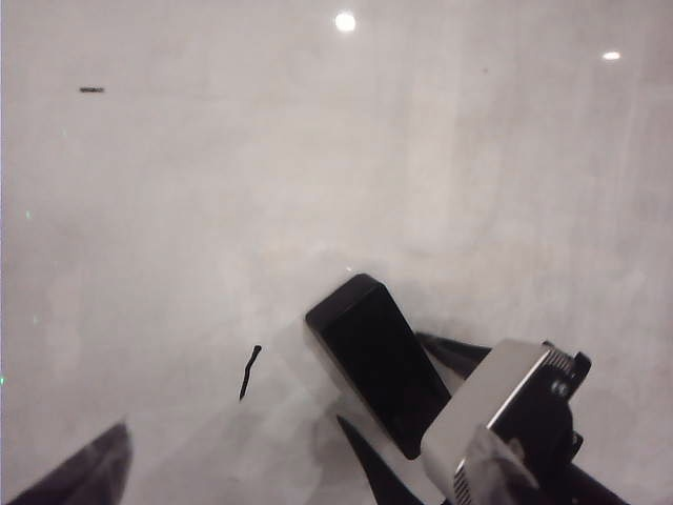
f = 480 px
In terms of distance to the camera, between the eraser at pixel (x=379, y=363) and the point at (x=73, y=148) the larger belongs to the eraser at pixel (x=379, y=363).
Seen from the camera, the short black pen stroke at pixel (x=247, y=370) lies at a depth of 29.3 centimetres.
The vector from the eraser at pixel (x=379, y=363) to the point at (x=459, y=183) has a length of 13.0 centimetres.
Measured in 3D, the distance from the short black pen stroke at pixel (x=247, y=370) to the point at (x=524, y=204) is 22.4 centimetres.
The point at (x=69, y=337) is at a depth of 25.1 centimetres.
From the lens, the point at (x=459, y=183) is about 32.0 centimetres away.
